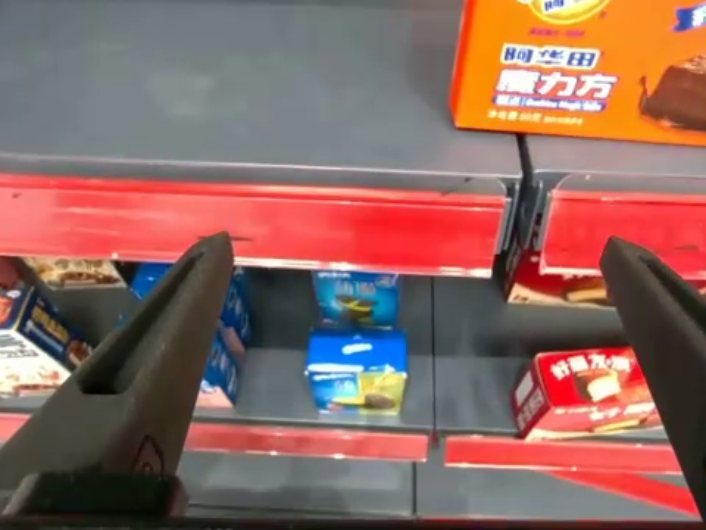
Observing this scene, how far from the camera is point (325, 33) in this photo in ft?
0.891

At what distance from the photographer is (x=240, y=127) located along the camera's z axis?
0.230 meters

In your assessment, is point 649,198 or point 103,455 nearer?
point 103,455

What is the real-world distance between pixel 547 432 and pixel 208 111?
47.1 centimetres

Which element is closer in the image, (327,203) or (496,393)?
(327,203)

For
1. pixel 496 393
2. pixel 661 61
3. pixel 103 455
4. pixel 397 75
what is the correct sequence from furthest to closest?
pixel 496 393, pixel 397 75, pixel 661 61, pixel 103 455

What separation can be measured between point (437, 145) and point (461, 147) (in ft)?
0.035

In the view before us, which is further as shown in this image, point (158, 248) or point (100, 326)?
point (100, 326)

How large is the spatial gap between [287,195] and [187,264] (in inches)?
4.39

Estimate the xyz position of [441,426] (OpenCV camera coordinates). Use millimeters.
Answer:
(105, 188, 555)

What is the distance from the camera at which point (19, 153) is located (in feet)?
0.740

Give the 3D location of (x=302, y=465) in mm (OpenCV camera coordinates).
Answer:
(-65, 263, 633)

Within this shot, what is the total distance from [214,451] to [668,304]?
58.3 centimetres

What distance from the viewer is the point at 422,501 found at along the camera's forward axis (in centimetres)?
59.8

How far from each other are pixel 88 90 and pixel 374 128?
0.148 metres

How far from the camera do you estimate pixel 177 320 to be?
94mm

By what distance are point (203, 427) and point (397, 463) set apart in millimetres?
246

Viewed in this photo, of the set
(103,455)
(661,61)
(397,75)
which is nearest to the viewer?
(103,455)

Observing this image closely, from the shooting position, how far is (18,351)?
0.507m

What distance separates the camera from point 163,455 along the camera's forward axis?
8.7cm

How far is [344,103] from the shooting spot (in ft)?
0.777

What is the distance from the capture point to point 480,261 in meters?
0.224

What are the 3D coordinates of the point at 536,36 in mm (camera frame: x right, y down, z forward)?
(72, -90, 182)
